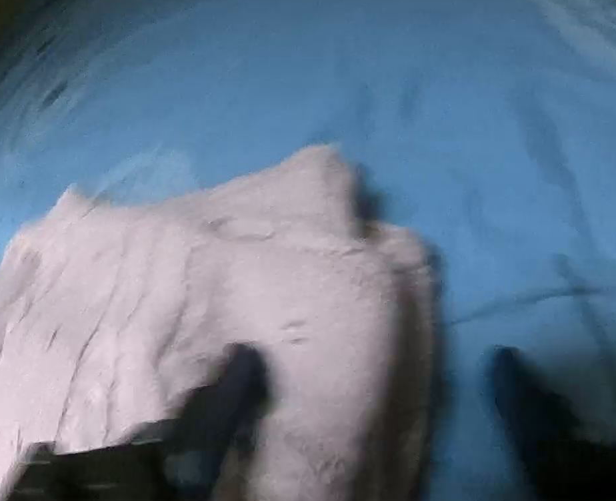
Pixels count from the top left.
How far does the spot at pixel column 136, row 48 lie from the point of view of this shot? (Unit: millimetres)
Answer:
358
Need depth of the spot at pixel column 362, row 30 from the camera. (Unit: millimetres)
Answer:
230
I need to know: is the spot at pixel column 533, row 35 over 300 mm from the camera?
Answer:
No.
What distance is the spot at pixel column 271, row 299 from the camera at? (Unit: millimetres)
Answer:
117
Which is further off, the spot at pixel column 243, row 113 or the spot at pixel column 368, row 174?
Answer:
spot at pixel column 243, row 113
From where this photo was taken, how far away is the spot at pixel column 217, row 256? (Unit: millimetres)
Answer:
135
